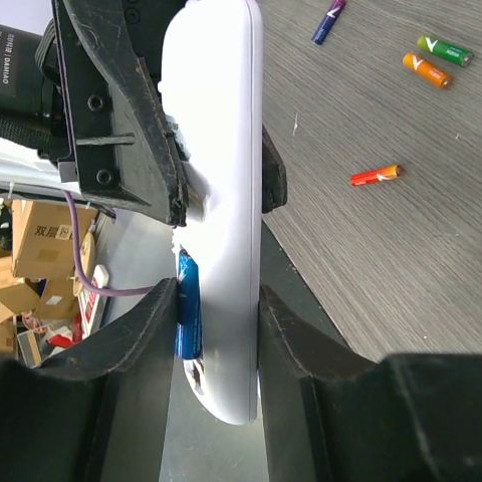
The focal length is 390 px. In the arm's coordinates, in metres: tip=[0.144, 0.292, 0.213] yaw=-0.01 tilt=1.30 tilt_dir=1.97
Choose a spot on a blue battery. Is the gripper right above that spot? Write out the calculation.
Blue battery: at (189, 308)
Going straight down, the gripper lands at: (461, 304)
Error right in the image ≈ 0.009 m, after correcting for the viewing angle (in raw pixels, the point is left of the landing spot)
Error up in the image ≈ -0.008 m
Image right, in the arm's axes = (cos(yaw), sin(yaw)) = (cos(-0.01), sin(-0.01)) = (1.000, -0.010)
Image up, in the arm's axes = (-sin(yaw), cos(yaw)) = (0.010, 1.000)
Move = error right × image right + error up × image up = 0.009 × (1.000, -0.010) + (-0.008) × (0.010, 1.000) = (0.009, -0.008) m
New position = tip + move = (0.144, 0.292) + (0.009, -0.008) = (0.153, 0.284) m
Distance to move = √(0.009² + (-0.008)²) = 0.012 m
Lined up (within 0.02 m)? 0.012 < 0.02, so yes
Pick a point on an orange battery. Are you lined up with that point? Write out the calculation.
Orange battery: at (415, 62)
Going straight down, the gripper lands at: (461, 304)
Error right in the image ≈ -0.005 m
Error up in the image ≈ 0.179 m
Image right, in the arm's axes = (cos(yaw), sin(yaw)) = (cos(-0.01), sin(-0.01)) = (1.000, -0.010)
Image up, in the arm's axes = (-sin(yaw), cos(yaw)) = (0.010, 1.000)
Move = error right × image right + error up × image up = -0.005 × (1.000, -0.010) + 0.179 × (0.010, 1.000) = (-0.003, 0.179) m
New position = tip + move = (0.144, 0.292) + (-0.003, 0.179) = (0.141, 0.471) m
Distance to move = √((-0.003)² + 0.179²) = 0.179 m
Lined up (within 0.02 m)? 0.179 ≥ 0.02, so no
